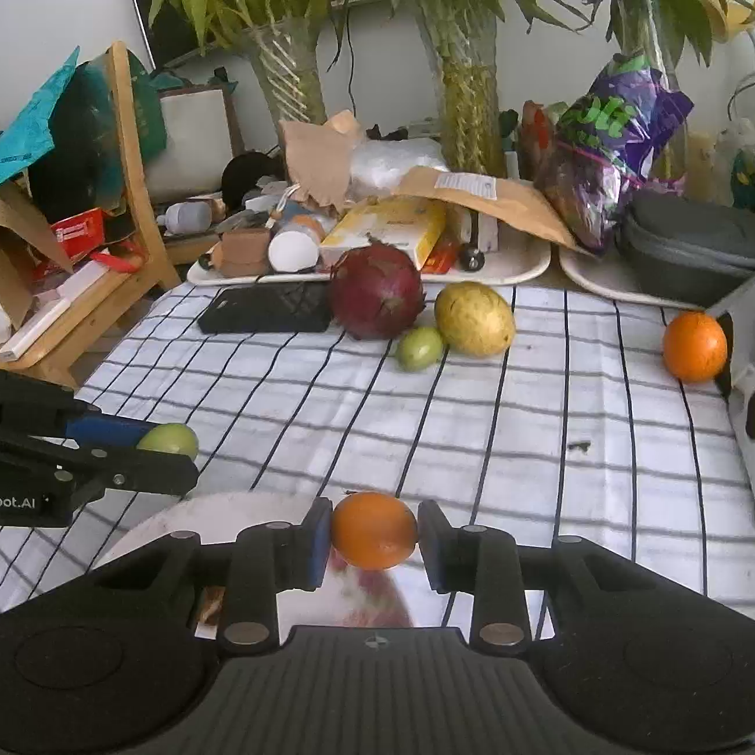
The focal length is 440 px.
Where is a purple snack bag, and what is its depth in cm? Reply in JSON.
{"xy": [611, 135], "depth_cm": 30.0}
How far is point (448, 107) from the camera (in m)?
0.412
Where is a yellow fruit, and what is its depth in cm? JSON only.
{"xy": [475, 323], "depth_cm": 28.9}
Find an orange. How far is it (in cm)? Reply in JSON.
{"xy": [373, 525], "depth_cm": 12.6}
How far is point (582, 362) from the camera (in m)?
0.296
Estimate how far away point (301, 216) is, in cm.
44.5
